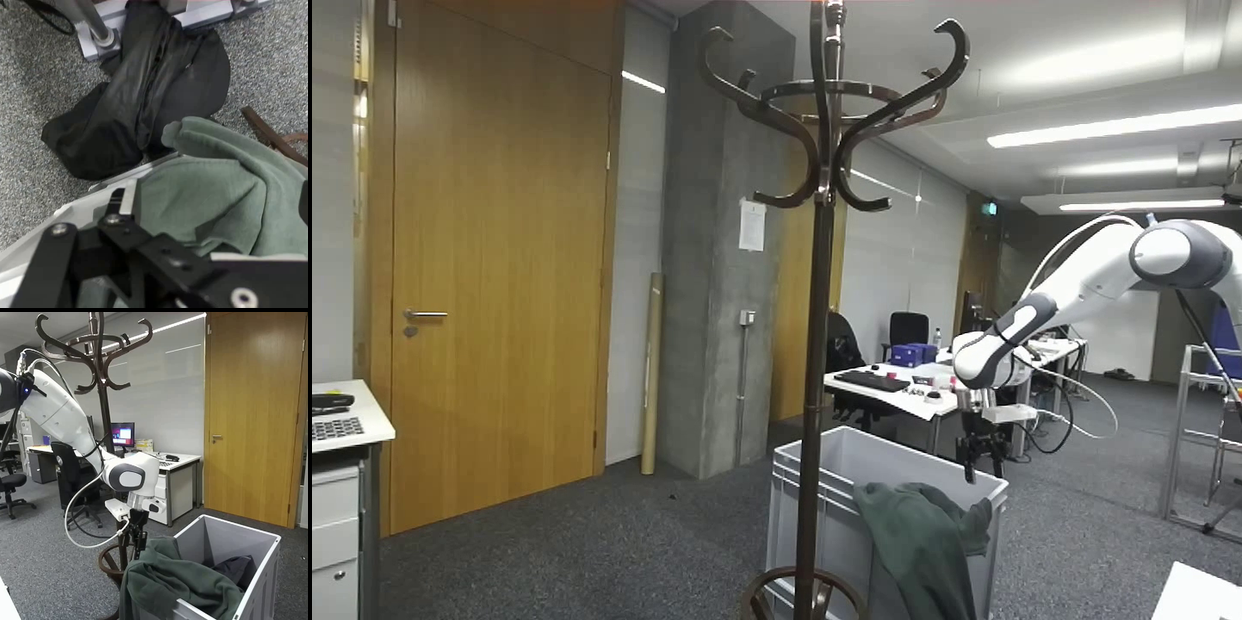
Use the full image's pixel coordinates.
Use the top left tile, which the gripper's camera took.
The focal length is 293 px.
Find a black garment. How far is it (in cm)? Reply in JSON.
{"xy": [149, 98], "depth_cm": 80.6}
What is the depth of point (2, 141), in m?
1.011
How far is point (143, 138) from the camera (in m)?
0.820
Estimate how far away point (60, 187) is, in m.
1.020
